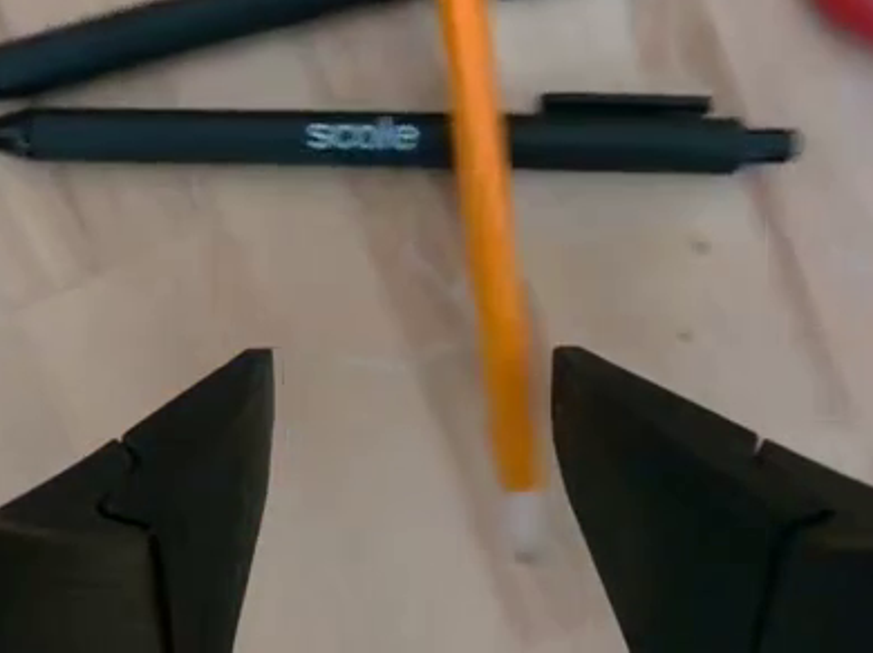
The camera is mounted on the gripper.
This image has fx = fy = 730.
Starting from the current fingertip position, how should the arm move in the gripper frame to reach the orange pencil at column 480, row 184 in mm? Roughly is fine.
right: 12, up: 26, forward: 16
